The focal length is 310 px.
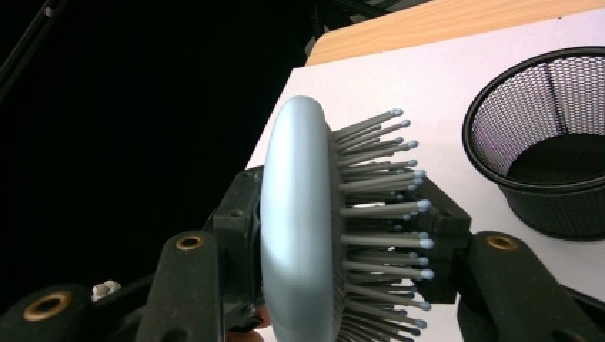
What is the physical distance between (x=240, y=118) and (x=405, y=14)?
94.1 cm

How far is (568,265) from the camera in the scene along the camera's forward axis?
0.210 m

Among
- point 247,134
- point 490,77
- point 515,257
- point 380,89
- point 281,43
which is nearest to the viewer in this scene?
point 515,257

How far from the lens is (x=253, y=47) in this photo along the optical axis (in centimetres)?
133.5

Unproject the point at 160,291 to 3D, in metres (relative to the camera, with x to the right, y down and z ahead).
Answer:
(-0.026, 0.022, 0.056)

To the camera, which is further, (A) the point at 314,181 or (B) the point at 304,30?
(B) the point at 304,30

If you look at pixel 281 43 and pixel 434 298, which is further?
pixel 281 43

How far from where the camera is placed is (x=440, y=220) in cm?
7.3

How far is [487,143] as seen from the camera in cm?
21.3

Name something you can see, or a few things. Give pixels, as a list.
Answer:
- black mesh basket (548, 143)

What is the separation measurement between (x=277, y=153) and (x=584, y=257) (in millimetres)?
242

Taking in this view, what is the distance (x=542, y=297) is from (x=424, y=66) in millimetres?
366

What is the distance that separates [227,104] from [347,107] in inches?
36.14

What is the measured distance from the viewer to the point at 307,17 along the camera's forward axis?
1.581 metres

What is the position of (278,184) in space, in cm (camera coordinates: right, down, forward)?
(-0.5, 0.3, 7.3)

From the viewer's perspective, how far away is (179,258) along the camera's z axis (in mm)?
65

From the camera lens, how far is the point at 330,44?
0.578 m

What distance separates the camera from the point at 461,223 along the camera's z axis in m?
0.072
